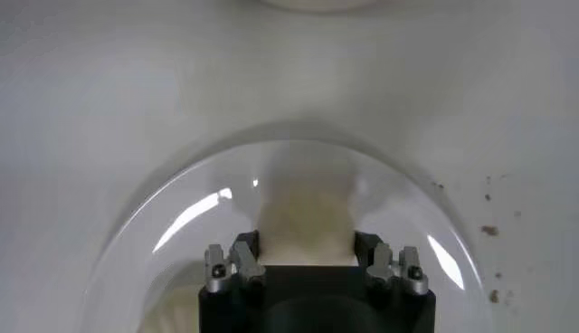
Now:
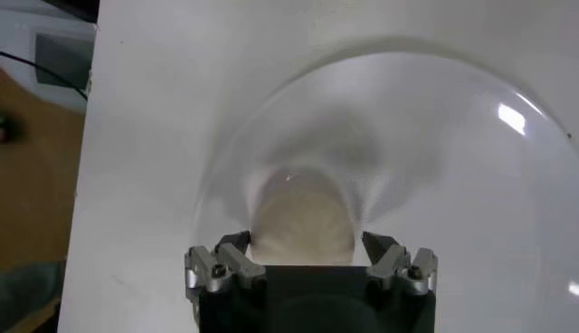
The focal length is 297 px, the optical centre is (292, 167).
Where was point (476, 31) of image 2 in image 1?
[336, 106]
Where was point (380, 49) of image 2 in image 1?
[250, 135]
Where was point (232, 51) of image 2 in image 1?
[109, 157]
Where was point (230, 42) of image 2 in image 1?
[106, 149]
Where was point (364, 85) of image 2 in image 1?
[234, 174]
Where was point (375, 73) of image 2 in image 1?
[243, 162]
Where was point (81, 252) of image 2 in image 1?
out of view
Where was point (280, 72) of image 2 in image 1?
[157, 171]
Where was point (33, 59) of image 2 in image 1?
out of view
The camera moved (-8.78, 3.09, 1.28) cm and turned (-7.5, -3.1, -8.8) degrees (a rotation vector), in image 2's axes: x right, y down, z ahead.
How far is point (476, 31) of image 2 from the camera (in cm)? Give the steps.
Same point in image 1: (336, 106)
Lens distortion: small
Corrected for the turn = (336, 106) rotated by (7.5, 3.1, 8.8) degrees = (367, 73)
Shift in x = 367 - 476 = -109 px
Pixels from centre = 367 - 292 = 75 px
Depth = (focal length * move right - pixels from centre * move ahead) / shift = (297 * (-8.78) - 75 * 1.28) / (-109) = (-2607.66 - 96) / (-109) = -2703.66 / (-109) = 24.8 cm
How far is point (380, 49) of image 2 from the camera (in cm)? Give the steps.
Same point in image 1: (250, 135)
Lens distortion: small
Corrected for the turn = (250, 135) rotated by (7.5, 3.1, 8.8) degrees = (274, 90)
Shift in x = 274 - 380 = -106 px
Pixels from centre = 274 - 292 = -18 px
Depth = (focal length * move right - pixels from centre * move ahead) / shift = (297 * (-8.78) - (-18) * 1.28) / (-106) = (-2607.66 - (-23.04)) / (-106) = -2584.62 / (-106) = 24.4 cm
